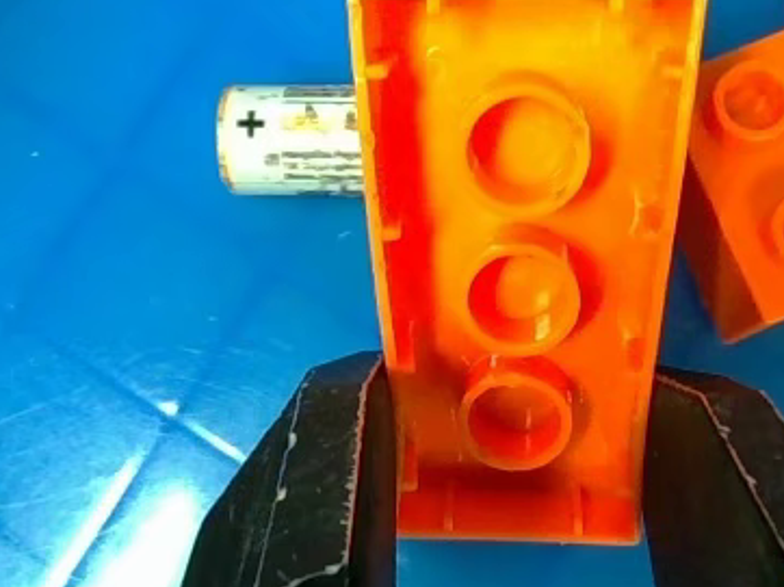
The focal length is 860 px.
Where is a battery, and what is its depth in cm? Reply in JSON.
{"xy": [289, 141], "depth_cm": 10.5}
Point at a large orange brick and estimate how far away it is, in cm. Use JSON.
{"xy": [527, 222], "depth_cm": 9.3}
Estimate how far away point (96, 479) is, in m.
0.119
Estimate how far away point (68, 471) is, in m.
0.120
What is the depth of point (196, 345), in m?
0.119
